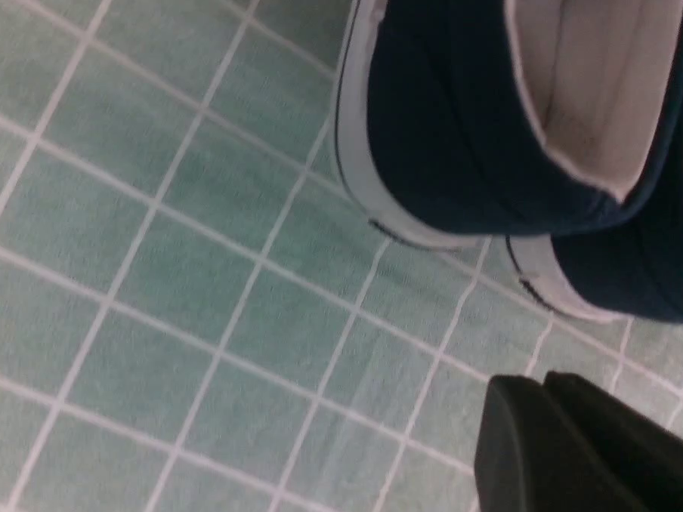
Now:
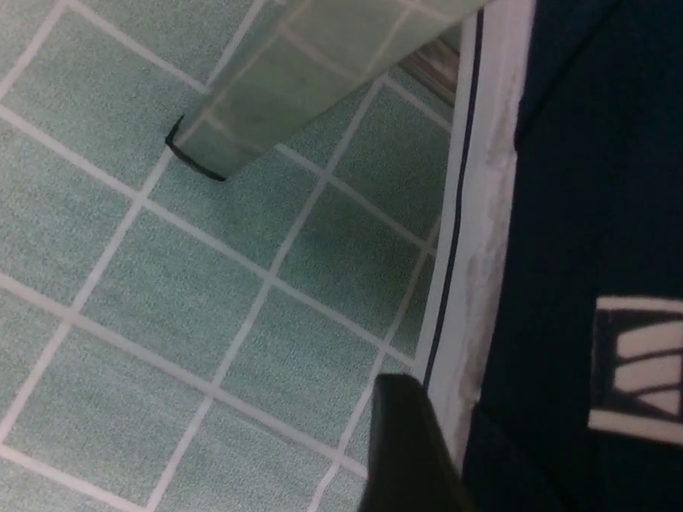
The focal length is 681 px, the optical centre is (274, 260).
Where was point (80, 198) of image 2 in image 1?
out of view
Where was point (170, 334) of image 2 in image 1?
[181, 71]
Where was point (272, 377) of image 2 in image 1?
[264, 111]
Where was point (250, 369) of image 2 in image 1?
[246, 104]
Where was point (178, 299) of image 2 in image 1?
[187, 43]
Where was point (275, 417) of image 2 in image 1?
[266, 143]
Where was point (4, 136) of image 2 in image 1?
out of view
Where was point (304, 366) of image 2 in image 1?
[289, 105]
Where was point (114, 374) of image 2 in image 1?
[139, 99]
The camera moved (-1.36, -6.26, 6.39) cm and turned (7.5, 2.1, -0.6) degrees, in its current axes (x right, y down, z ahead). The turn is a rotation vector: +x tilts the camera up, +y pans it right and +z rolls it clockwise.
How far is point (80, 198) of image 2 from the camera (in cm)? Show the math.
Match in image 1: out of view, so can't triangulate
Estimated depth ≈ 20.7 cm
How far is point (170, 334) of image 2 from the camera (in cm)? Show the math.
Match in image 1: (181, 71)
Lens distortion: small
Corrected for the turn = (181, 71) rotated by (-7.5, -2.1, 0.6) degrees = (160, 162)
Disparity in y = 162 − 334 = -172 px
Pixels from centre = 162 − 260 = -98 px
Depth = (focal length × move down − pixels from centre × move ahead) ÷ disparity = (681 × (-6.26) − (-98) × 6.39) ÷ (-172) = (-4263.06 − (-626.22)) ÷ (-172) = -3636.84 ÷ (-172) = 21.1 cm
